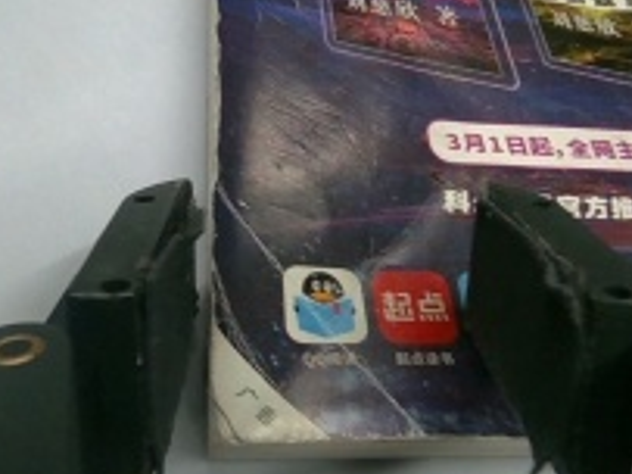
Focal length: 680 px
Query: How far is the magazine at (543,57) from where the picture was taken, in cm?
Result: I'd say 13.7 cm.
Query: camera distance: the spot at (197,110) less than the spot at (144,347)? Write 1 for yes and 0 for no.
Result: 0
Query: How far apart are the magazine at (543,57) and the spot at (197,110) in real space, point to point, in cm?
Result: Estimated: 7.0 cm.
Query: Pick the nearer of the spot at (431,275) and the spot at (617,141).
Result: The spot at (431,275) is closer.
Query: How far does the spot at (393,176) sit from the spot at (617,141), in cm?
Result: I'd say 4.5 cm.
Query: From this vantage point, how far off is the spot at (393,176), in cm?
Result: The camera is 10.7 cm from the spot at (393,176).
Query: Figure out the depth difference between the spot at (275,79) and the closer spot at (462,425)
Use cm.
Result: Around 2.2 cm, I think.
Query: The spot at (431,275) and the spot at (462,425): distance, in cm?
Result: 2.1 cm
